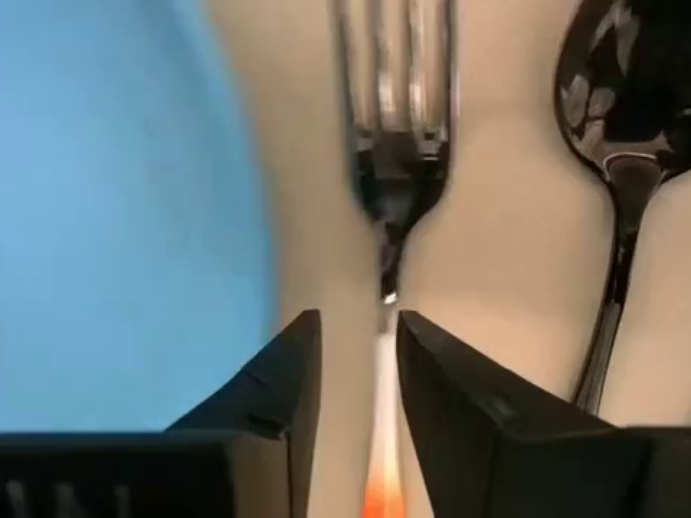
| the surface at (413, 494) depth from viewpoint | 15 centimetres. |
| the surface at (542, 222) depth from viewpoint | 11 centimetres. |
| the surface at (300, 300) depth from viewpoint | 14 centimetres. |
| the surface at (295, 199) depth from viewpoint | 12 centimetres. |
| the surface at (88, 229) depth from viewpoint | 13 centimetres. |
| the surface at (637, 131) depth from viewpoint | 10 centimetres. |
